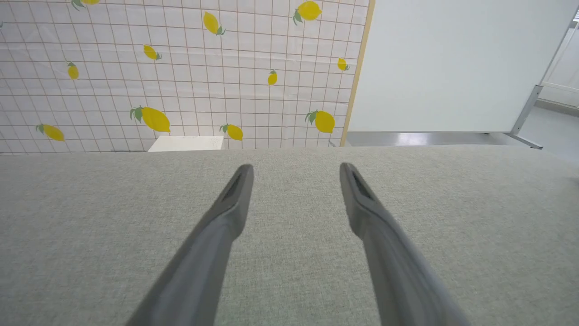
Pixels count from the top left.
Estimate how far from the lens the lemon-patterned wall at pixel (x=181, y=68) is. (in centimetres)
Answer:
67.8 cm.
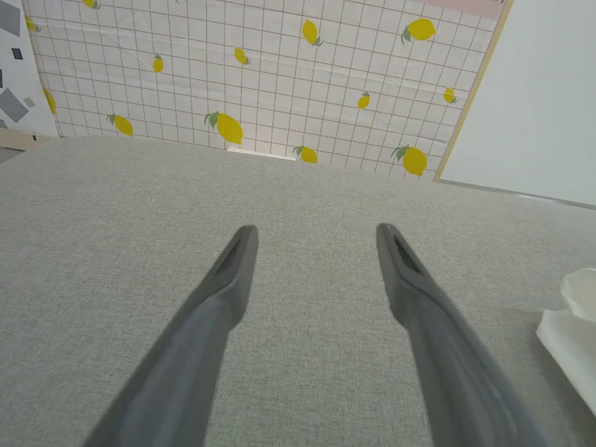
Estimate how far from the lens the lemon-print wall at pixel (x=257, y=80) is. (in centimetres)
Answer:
85.7 cm.
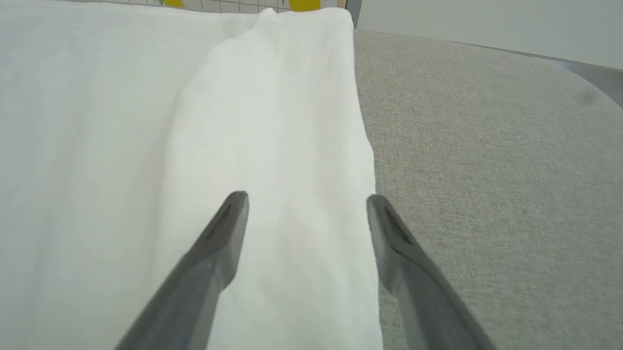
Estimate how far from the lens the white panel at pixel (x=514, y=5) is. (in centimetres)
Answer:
85.8 cm.
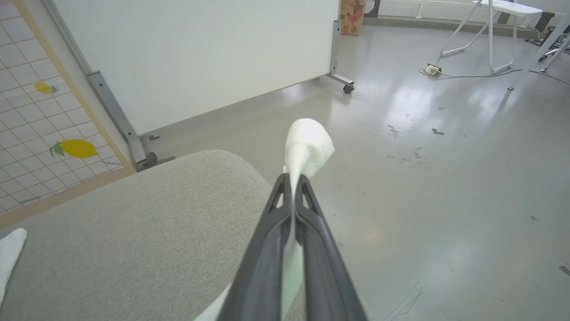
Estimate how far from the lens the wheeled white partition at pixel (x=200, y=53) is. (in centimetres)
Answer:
91.3 cm.
